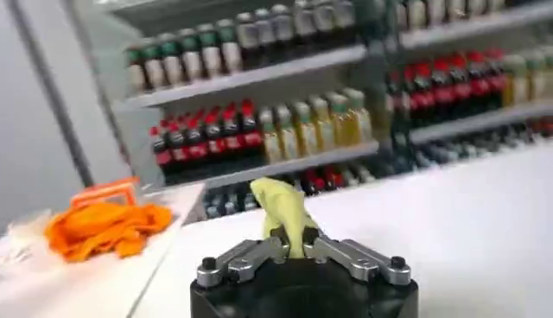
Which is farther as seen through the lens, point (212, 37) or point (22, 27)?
point (22, 27)

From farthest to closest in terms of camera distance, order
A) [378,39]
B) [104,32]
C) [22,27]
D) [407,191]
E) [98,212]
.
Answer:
1. [22,27]
2. [104,32]
3. [378,39]
4. [98,212]
5. [407,191]

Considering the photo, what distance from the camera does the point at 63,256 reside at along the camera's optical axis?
22.58 inches

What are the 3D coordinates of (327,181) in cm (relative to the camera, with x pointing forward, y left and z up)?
(118.5, -21.0, -7.6)

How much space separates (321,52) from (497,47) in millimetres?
950

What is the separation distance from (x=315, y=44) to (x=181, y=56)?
50.7 centimetres

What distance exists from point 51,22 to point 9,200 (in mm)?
1087

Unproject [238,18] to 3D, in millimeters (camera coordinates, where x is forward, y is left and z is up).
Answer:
(1036, 143, 526)

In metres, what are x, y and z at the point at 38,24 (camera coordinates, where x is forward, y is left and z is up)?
(1.520, 1.281, 0.739)

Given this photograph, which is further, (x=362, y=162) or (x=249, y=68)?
(x=362, y=162)

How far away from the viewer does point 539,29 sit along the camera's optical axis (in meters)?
1.369

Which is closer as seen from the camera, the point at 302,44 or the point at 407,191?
the point at 407,191

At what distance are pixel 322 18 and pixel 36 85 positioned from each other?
1611 millimetres

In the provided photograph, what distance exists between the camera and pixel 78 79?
5.200 ft

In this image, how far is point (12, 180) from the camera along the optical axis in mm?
1694

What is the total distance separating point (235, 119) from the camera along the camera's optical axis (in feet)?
3.588

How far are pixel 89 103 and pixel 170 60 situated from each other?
2.910ft

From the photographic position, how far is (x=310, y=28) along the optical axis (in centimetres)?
104.8

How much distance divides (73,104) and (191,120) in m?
0.958

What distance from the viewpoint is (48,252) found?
631 mm

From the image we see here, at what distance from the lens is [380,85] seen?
997mm

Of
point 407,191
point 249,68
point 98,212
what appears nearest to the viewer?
point 407,191

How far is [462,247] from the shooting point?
369 mm
